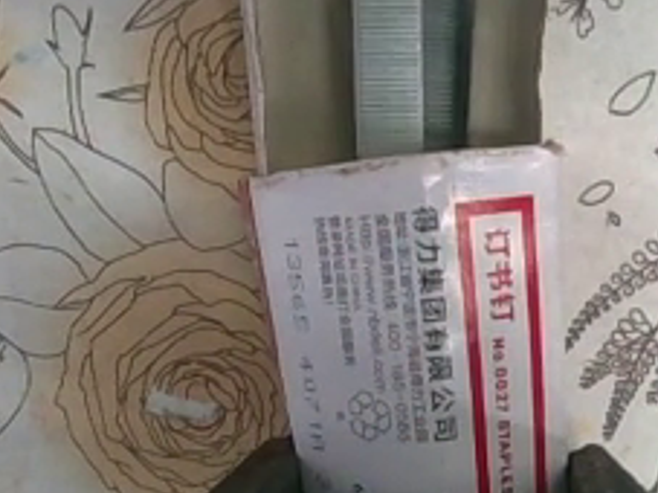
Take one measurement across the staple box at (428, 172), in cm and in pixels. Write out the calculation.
Physical size ≈ 3.3 cm
Opposite edges: (262, 174), (555, 171)
Size in pixels = sqrt((555 - 262)^2 + (174 - 171)^2) = 293 px
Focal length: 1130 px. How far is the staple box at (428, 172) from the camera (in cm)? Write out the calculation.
Depth = focal length * physical size / size in pixels = 1130 * 3.3 / 293 = 12.7 cm
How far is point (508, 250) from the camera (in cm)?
12.7
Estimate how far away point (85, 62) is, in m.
0.141
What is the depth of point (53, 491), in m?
0.156
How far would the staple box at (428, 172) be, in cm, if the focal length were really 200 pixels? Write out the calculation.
Depth = focal length * physical size / size in pixels = 200 * 3.3 / 293 = 2.3 cm
